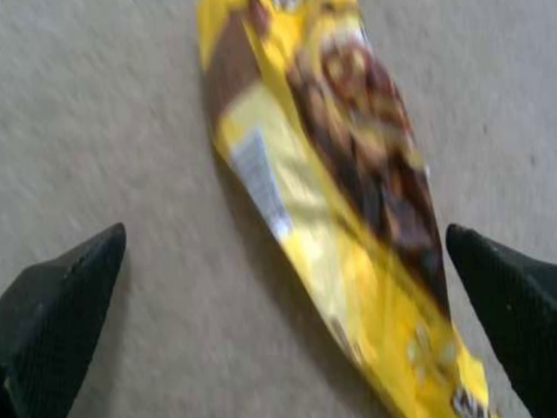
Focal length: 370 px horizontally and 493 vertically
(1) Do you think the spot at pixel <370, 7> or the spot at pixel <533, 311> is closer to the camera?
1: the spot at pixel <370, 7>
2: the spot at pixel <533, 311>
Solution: 2
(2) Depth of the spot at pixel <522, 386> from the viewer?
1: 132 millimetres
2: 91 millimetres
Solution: 2
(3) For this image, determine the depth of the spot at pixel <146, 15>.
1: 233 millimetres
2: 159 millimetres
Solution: 2
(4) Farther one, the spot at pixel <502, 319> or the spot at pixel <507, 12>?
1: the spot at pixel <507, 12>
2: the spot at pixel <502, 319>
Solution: 1
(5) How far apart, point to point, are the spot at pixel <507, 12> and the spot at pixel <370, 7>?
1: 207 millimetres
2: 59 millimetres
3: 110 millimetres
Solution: 1
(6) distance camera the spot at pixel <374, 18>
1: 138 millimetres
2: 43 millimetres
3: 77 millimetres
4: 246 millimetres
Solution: 4
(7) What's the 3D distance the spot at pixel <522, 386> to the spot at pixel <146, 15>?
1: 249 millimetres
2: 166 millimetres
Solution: 2
